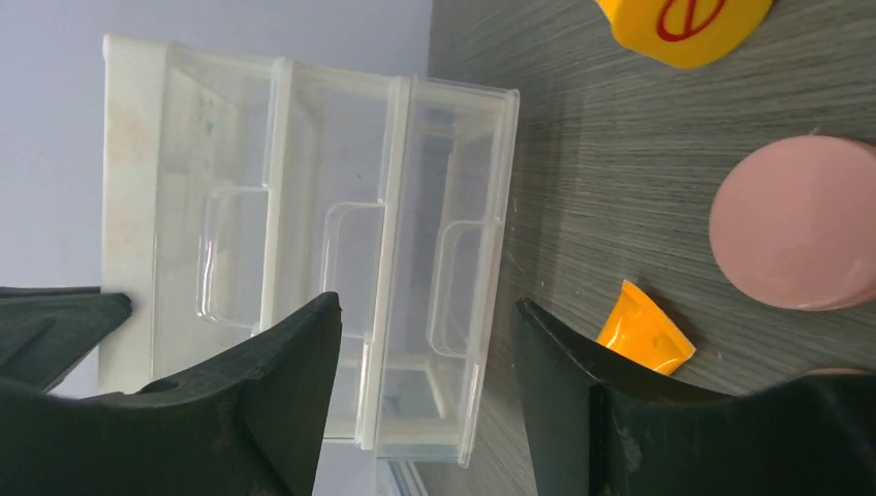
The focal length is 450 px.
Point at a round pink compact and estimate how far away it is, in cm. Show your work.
Position in the image: (792, 222)
Edge pixels: (792, 137), (792, 308)
Size in pixels = 308 - 137 = 171 px
Actual size: about 5.5 cm
Distance = focal length * actual size / size in pixels = 450 * 5.5 / 171 = 14.5 cm
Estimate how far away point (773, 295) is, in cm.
14.7
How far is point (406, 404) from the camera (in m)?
0.286
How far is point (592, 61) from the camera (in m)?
0.254
